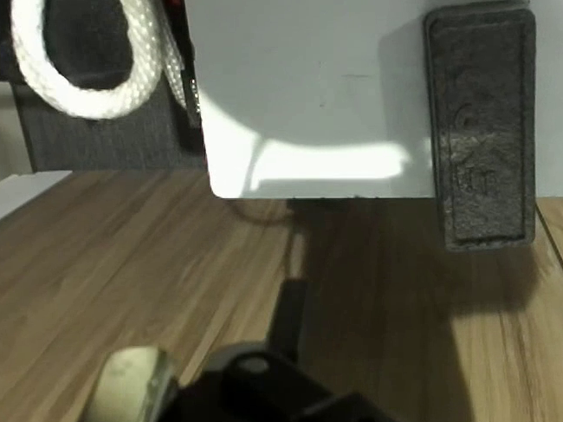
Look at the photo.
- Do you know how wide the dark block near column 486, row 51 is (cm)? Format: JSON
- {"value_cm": 5.3}
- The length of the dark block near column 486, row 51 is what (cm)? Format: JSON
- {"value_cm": 13.0}
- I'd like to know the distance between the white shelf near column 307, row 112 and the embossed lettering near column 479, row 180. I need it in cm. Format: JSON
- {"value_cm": 10.2}
